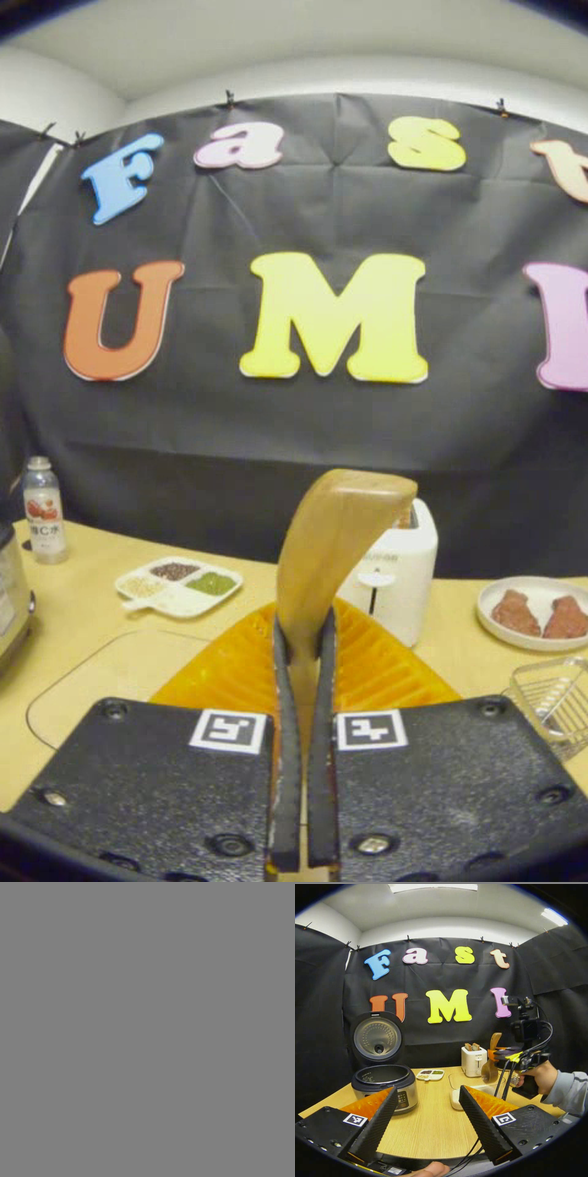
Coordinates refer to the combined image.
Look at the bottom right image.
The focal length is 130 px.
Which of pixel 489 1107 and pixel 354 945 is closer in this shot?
pixel 489 1107

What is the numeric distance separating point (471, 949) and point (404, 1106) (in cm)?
136.4

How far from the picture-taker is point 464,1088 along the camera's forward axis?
13.8cm

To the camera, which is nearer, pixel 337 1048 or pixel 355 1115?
pixel 355 1115

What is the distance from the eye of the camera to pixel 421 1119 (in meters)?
0.314

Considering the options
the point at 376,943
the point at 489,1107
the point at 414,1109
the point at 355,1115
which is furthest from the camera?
the point at 376,943

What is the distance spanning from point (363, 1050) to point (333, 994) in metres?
0.712

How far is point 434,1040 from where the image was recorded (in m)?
0.942

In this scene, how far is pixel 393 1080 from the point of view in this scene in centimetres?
34.5

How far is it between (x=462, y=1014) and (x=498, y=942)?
1.048m

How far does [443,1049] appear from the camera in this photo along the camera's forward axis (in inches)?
37.26

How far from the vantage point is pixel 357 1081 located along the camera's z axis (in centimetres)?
32.5

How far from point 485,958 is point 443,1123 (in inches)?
51.44

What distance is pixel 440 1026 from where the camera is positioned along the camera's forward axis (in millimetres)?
948

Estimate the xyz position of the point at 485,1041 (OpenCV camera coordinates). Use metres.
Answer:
(0.335, 0.096, 0.948)

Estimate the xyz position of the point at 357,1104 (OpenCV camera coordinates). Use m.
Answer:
(-0.076, 0.078, 0.083)

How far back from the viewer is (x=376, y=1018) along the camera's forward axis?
1.471ft
